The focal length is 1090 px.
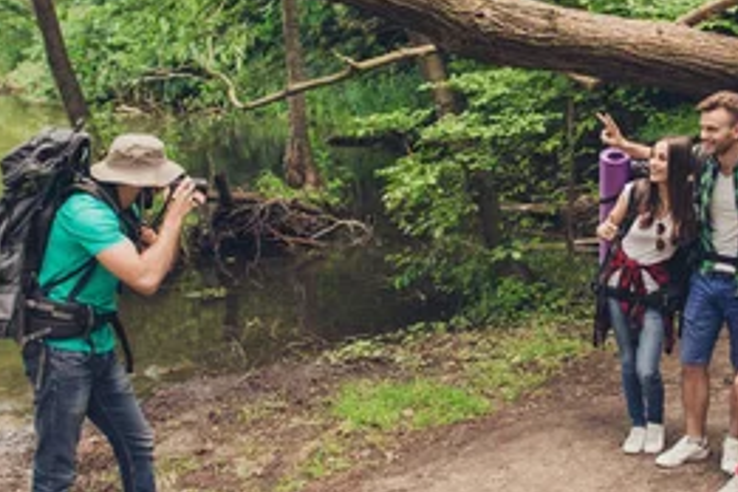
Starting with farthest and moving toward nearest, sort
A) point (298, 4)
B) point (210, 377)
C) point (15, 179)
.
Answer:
point (298, 4), point (210, 377), point (15, 179)

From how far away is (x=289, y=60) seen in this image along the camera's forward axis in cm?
1608

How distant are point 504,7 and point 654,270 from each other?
217cm

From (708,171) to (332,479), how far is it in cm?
305

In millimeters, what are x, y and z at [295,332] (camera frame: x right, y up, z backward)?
(-721, -876, -11223)

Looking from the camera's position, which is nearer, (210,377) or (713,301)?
(713,301)

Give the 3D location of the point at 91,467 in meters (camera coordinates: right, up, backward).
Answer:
(-1.81, -1.47, -7.49)

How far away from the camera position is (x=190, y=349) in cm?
1105

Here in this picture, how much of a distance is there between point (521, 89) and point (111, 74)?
12531mm

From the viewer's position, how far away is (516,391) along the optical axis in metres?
8.04

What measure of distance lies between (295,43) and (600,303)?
1036cm

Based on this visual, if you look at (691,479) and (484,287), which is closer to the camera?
(691,479)

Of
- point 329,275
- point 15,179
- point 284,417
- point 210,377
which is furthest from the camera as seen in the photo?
point 329,275

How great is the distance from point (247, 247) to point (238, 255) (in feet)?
0.51

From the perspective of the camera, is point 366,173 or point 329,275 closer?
point 329,275

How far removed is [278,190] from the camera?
15256mm

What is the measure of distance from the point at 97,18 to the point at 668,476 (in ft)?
54.0

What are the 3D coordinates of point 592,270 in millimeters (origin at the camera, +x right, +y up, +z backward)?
(2257, -242, -10844)

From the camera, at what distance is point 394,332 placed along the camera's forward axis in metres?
10.6

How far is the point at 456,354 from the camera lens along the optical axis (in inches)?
362

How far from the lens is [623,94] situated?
11481 millimetres

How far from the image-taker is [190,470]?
732 cm

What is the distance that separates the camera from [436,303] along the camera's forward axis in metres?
11.8
